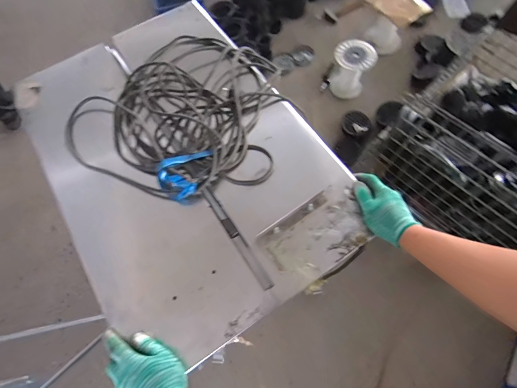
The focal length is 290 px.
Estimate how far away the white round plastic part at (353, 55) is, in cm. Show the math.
Opposite edges: (333, 55), (378, 55)
Real span ≈ 22.0 cm
Span in pixels = 378 − 333 = 45 px
Depth = focal length × real span ÷ span in pixels = 290 × 22.0 ÷ 45 = 141.8 cm
